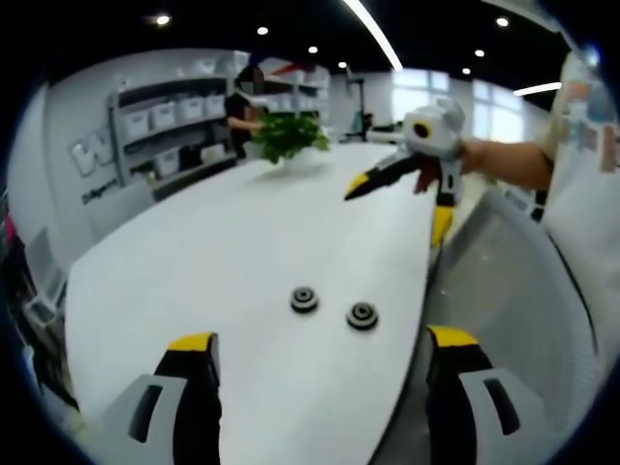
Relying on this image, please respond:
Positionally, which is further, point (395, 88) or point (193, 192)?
point (395, 88)

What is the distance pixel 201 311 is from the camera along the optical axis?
295mm

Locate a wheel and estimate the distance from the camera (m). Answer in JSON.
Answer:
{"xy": [362, 315], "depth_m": 0.260}

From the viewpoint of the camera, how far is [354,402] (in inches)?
6.92

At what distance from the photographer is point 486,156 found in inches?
8.81

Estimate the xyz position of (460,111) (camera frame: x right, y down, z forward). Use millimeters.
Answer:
(177, -156, 174)

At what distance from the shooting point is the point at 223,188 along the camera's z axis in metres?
0.874

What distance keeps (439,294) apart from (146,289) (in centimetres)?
60.0

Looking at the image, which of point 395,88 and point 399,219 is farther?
point 395,88

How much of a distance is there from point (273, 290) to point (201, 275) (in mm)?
171

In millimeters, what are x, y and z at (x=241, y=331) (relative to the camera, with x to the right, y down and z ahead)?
(-112, 138, 266)

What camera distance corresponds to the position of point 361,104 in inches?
71.21

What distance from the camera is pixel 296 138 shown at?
2.614ft

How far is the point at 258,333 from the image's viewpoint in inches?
10.41

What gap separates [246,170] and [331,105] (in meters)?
4.447

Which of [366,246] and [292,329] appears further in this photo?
[366,246]

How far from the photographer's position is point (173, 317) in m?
0.280

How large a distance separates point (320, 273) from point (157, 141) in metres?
2.601
